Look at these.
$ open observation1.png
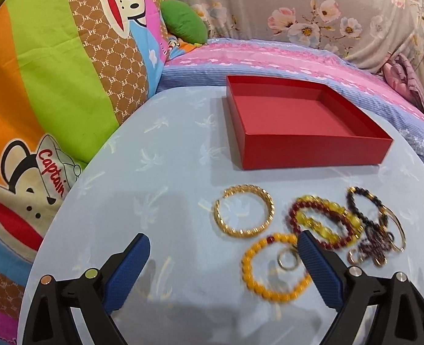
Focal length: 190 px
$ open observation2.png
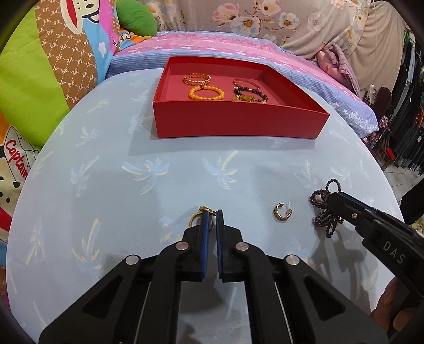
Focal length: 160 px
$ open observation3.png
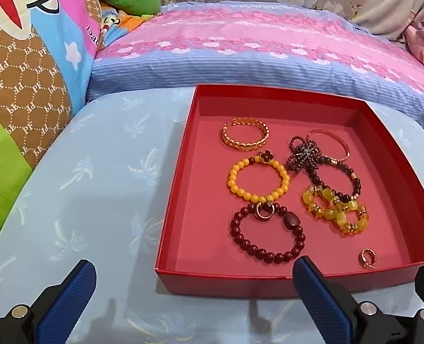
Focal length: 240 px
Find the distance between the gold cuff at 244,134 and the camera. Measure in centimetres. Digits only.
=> 29.7
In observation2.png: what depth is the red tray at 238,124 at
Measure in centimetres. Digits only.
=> 18.4
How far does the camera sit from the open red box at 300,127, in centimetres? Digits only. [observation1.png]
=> 28.7
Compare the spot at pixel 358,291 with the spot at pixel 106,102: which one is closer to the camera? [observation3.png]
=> spot at pixel 358,291
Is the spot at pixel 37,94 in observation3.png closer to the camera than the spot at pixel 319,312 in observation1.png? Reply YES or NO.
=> NO.
